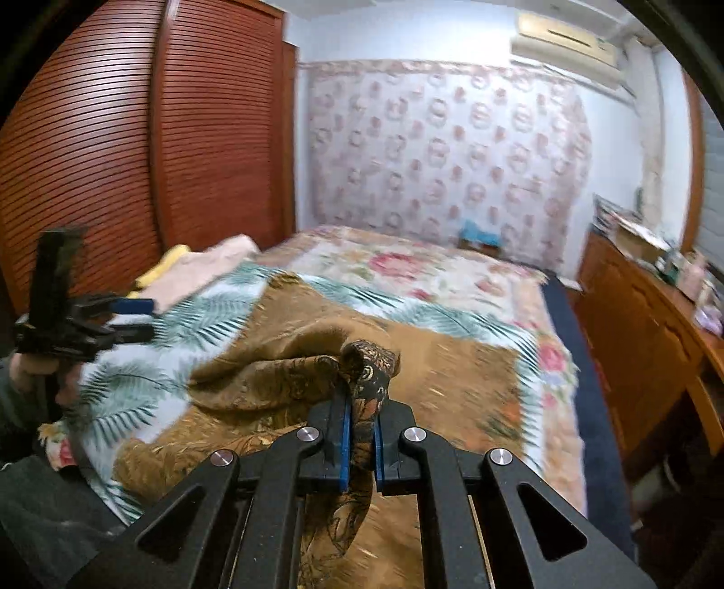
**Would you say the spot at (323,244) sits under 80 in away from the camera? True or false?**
true

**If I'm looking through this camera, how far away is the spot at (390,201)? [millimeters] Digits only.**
2104

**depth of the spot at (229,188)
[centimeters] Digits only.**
105.1

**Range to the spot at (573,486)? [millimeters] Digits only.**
378

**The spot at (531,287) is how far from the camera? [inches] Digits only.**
46.3

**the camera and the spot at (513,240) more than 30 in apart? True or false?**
true

